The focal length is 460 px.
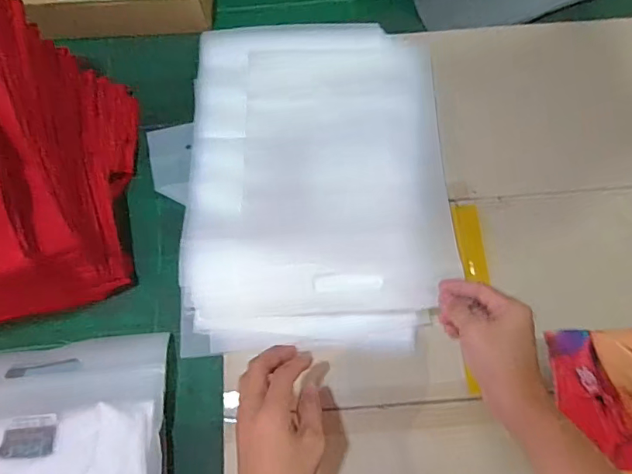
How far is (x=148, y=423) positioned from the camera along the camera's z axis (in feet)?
1.54

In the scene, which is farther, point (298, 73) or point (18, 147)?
point (298, 73)

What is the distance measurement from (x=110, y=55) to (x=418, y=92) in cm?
40.5

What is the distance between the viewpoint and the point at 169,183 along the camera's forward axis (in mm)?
602

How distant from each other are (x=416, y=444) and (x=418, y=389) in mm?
56

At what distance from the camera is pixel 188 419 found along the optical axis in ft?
1.68

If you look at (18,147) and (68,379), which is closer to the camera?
(18,147)

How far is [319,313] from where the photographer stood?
1.744 ft

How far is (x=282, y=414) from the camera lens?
389 mm

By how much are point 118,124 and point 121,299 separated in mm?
221

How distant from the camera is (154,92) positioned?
628mm

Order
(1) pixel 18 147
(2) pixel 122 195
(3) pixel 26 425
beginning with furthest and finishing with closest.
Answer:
(2) pixel 122 195 → (3) pixel 26 425 → (1) pixel 18 147

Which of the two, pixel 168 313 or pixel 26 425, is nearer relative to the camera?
pixel 26 425

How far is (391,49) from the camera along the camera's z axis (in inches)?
24.71

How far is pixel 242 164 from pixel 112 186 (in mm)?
156

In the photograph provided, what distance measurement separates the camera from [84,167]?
49.9 cm

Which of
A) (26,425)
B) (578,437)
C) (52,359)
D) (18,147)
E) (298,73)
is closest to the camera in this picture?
(578,437)

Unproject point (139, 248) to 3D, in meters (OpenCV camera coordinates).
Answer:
(-0.218, 0.014, 0.569)

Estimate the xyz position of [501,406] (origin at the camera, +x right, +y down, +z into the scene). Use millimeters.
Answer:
(158, 145, 397)

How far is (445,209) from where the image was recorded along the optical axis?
545 mm

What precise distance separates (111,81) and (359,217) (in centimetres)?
37.1

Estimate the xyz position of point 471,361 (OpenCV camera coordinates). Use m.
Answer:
(0.139, 0.111, 0.413)

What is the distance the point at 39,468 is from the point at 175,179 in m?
0.35
